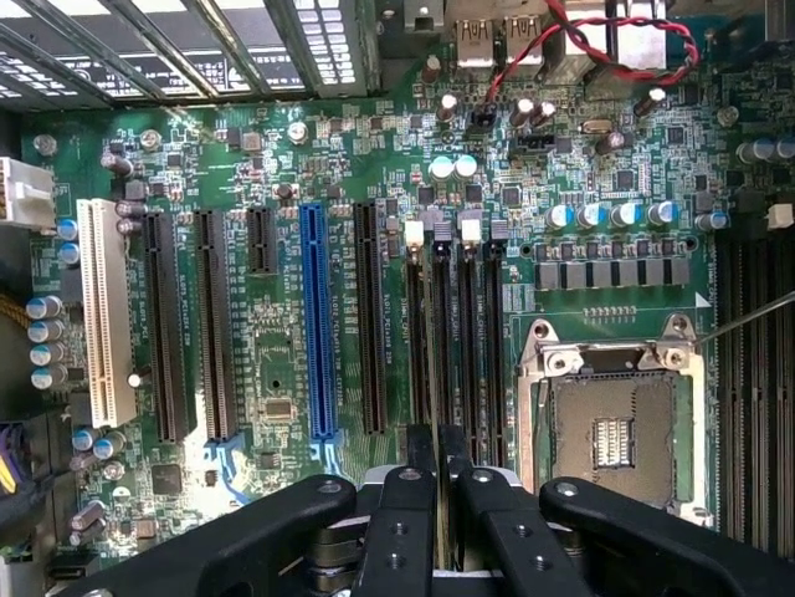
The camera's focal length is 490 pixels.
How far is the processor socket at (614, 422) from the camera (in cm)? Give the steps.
Real span ~ 7.7 cm
Endpoints: (517, 426), (705, 419)
Apparent span = sqrt((705 - 517)**2 + (426 - 419)**2) = 188 px
Distance from the camera = focal length * real span / apparent span = 490 * 7.7 / 188 = 20.1 cm
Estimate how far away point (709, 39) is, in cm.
19.0
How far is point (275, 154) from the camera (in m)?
0.195
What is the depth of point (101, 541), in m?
0.200
